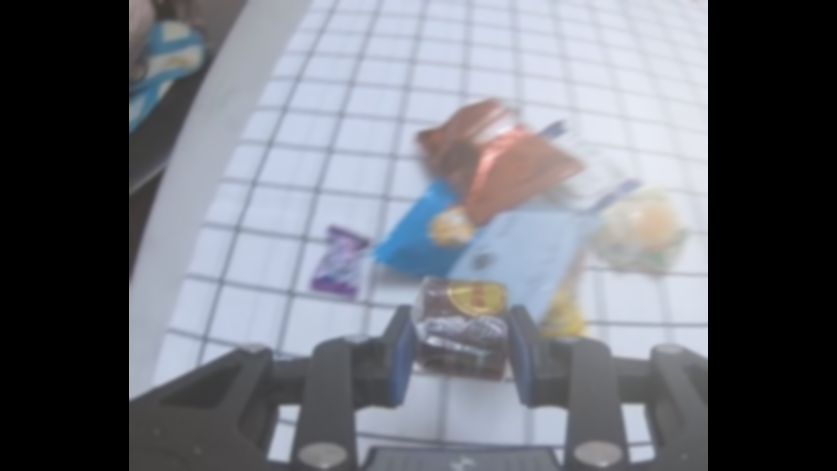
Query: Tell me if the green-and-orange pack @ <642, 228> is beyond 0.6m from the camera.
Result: No.
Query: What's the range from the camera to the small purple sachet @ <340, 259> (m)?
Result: 0.281
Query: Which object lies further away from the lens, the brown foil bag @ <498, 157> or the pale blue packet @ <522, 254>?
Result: brown foil bag
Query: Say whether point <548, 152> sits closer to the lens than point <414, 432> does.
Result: No.
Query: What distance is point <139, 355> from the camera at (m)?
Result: 0.247
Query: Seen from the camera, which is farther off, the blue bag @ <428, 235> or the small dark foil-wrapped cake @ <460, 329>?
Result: blue bag
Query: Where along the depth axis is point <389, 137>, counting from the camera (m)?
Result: 0.348
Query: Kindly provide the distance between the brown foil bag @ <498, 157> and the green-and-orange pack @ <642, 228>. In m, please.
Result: 0.103
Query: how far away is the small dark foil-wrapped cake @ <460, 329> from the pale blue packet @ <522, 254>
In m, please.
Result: 0.095
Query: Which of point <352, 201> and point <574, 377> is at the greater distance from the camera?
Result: point <352, 201>
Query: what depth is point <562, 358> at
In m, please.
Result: 0.102
